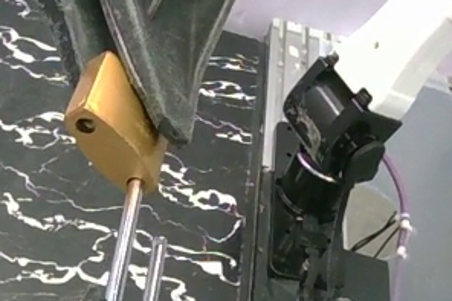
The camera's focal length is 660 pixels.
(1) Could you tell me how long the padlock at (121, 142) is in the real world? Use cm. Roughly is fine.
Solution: My estimate is 3 cm.
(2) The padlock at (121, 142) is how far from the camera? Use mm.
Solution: Its depth is about 163 mm.
